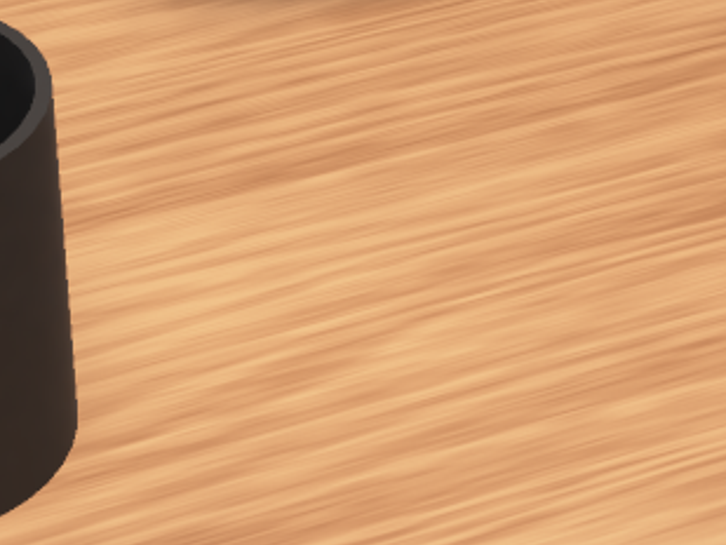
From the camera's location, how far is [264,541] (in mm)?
437

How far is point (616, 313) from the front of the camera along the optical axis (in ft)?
1.620

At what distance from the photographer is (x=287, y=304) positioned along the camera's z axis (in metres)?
0.495

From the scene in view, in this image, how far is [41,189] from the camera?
414 millimetres

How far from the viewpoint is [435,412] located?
0.467 m

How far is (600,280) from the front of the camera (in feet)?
1.649

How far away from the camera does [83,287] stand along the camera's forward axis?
1.635 ft
